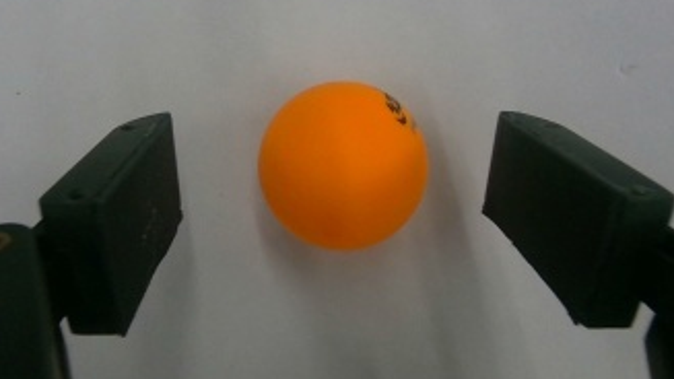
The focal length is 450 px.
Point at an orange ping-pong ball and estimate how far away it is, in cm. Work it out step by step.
Position in the image: (343, 163)
Edges: (258, 165), (427, 165)
Span in the image = 427 - 258 = 169 px
Actual span ~ 3.8 cm
Distance = focal length * actual span / span in the image = 450 * 3.8 / 169 = 10.1 cm
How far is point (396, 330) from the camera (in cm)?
12.0
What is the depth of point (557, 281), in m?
0.079
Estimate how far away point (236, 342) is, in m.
0.122
